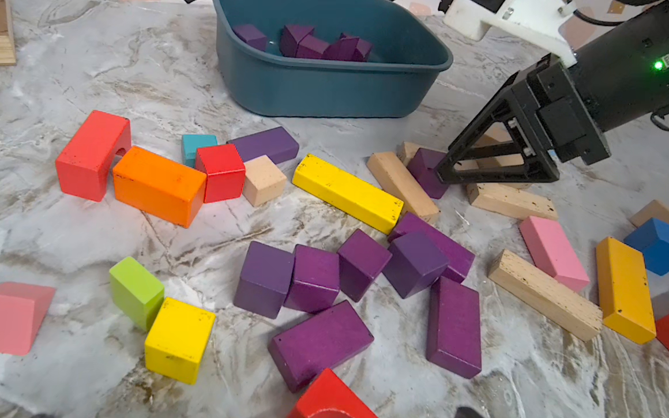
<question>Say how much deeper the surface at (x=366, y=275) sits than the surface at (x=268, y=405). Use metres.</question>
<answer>~0.048 m</answer>
